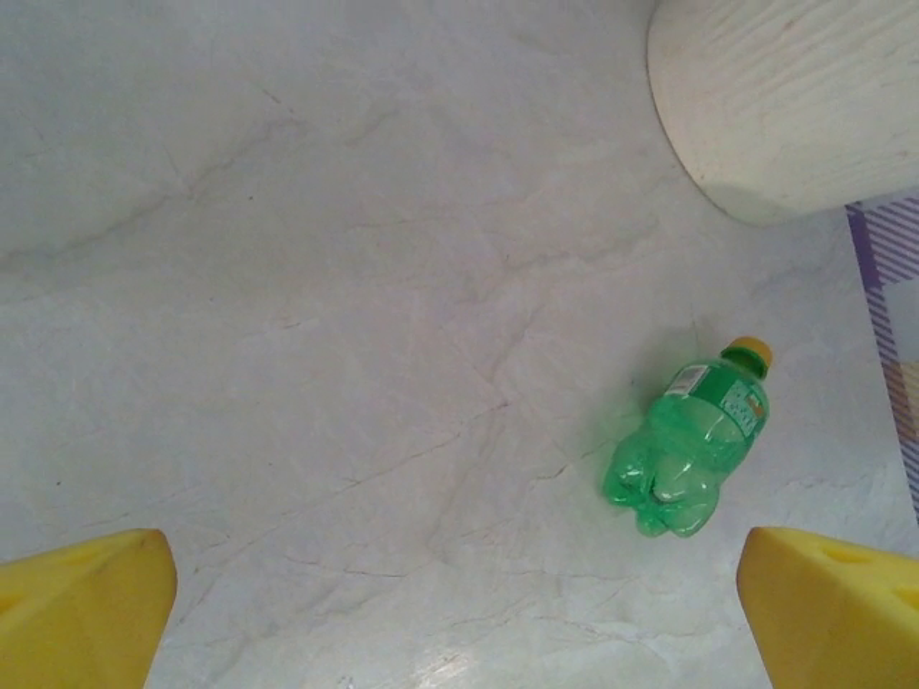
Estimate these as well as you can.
width of the green plastic bottle seen at (689, 454) (cm):
6
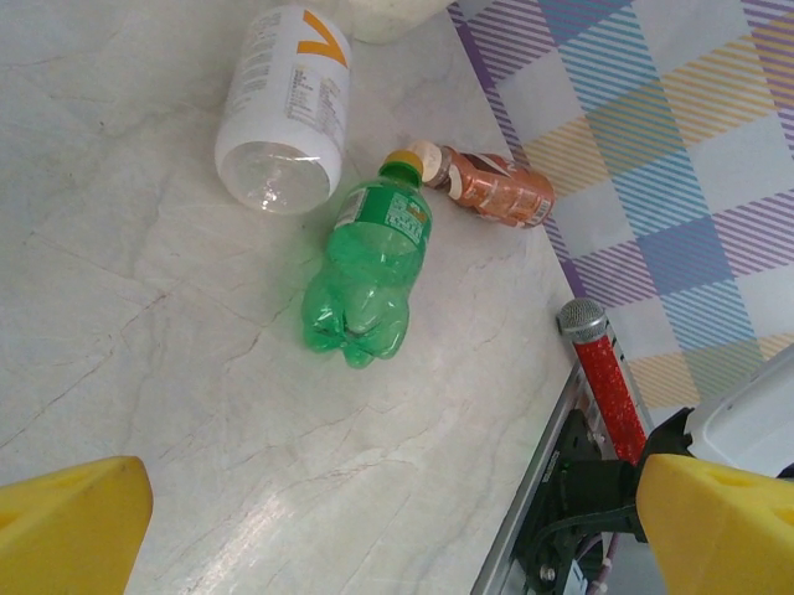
width of the green bottle seen at (369, 272) (cm):
6
